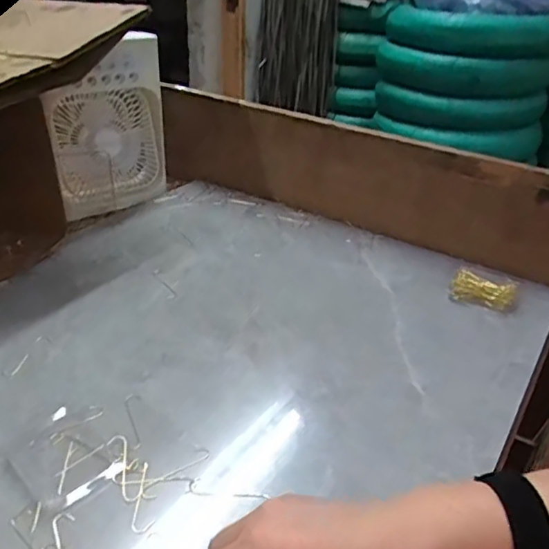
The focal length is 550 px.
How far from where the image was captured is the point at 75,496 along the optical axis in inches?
16.05

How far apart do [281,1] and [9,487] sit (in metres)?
1.616

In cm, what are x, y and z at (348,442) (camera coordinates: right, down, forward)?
(6.3, 14.3, 47.0)

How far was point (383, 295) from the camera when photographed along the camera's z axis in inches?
26.57

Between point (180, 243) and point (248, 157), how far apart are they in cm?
23.4

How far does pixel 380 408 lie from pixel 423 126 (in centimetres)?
116.5

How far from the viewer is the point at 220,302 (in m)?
0.644

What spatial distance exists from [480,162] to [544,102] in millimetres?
838

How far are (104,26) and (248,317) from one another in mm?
390

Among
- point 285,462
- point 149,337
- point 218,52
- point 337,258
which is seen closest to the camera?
point 285,462

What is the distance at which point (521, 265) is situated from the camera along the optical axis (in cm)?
75.0

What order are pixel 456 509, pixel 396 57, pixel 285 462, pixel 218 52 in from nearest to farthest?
pixel 456 509, pixel 285 462, pixel 396 57, pixel 218 52

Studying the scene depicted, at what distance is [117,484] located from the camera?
0.419 metres

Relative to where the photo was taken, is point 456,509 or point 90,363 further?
point 90,363

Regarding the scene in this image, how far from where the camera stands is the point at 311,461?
449 millimetres

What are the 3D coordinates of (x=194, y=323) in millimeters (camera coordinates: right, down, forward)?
(-88, 54, 608)

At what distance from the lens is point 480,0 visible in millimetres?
1261

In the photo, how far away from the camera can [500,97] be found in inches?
50.39

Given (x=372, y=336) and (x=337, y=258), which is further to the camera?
(x=337, y=258)

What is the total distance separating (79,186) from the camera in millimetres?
859

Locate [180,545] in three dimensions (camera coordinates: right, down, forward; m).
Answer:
(-0.064, 0.187, 0.380)

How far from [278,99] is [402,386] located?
1480 millimetres

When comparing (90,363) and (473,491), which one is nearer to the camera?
(473,491)
